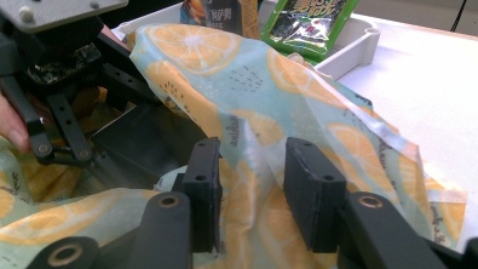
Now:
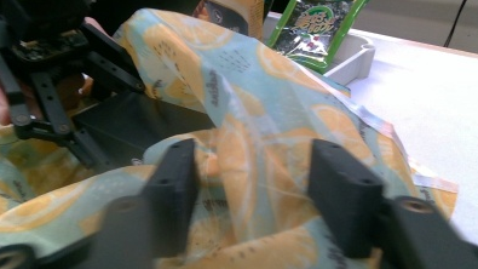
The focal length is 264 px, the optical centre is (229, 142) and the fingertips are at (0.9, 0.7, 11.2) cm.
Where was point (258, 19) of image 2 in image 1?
[252, 0]
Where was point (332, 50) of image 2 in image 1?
[333, 35]
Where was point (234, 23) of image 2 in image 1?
[226, 5]
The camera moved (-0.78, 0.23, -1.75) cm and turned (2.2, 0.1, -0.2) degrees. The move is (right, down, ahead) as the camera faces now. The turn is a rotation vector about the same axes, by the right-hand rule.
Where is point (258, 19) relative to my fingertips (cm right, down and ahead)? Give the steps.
Same point in image 1: (252, 0)
Lens distortion: small
With the camera's turn undone = (252, 0) rotated by (-2.2, -0.1, 0.2) degrees = (252, 13)
Shift in x = 252 − 258 = -6 px, too small to triangulate
Estimated depth ≈ 25.9 cm
Right of the camera = (x − centre x) × depth / focal length = (258 − 229) × 25.9 / 264 = 2.8 cm
Down from the camera = (y − centre y) × depth / focal length = (19 − 142) × 25.9 / 264 = -12.1 cm
From the fingertips = (right, down, depth) − fingertips = (2.8, -12.1, 25.9) − (0.9, 0.7, 11.2) = (1.9, -12.8, 14.7) cm
Between the fingers? no
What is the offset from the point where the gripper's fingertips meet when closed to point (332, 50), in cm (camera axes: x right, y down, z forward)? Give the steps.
Same point in image 1: (333, 35)
Lens distortion: small
With the camera's turn undone = (333, 35) rotated by (-2.2, -0.1, 0.2) degrees = (331, 47)
Shift in y = 47 − 50 = -3 px, too small to triangulate
Estimated depth ≈ 32.1 cm
Right of the camera = (x − centre x) × depth / focal length = (332 − 229) × 32.1 / 264 = 12.5 cm
Down from the camera = (y − centre y) × depth / focal length = (50 − 142) × 32.1 / 264 = -11.2 cm
From the fingertips = (right, down, depth) − fingertips = (12.5, -11.2, 32.1) − (0.9, 0.7, 11.2) = (11.6, -11.9, 20.9) cm
Between the fingers? no
